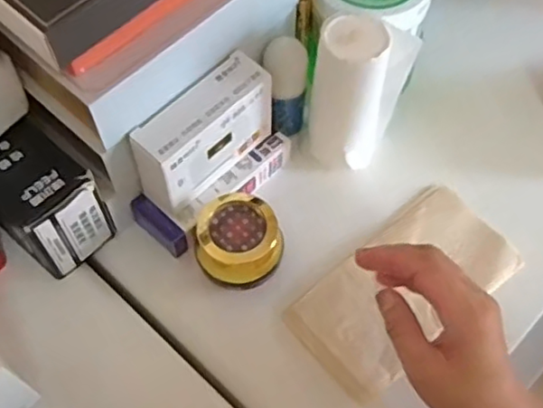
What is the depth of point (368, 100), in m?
0.470
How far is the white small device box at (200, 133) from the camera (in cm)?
47.6
